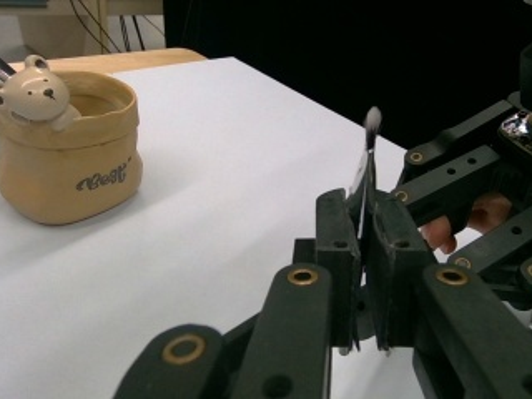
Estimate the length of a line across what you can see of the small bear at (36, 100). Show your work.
Physical span ≈ 3.1 cm
Edges: (15, 118), (60, 80)
Span in pixels = √((60 - 15)² + (118 - 80)²) = 59 px
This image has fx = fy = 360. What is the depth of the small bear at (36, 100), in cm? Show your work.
Depth = focal length · physical span / span in pixels = 360 · 3.1 / 59 = 18.9 cm
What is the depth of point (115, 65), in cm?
48.0
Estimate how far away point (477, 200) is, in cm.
17.8
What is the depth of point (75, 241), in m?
0.233
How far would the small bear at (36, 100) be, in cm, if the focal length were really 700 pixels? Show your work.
Depth = focal length · physical span / span in pixels = 700 · 3.1 / 59 = 36.8 cm
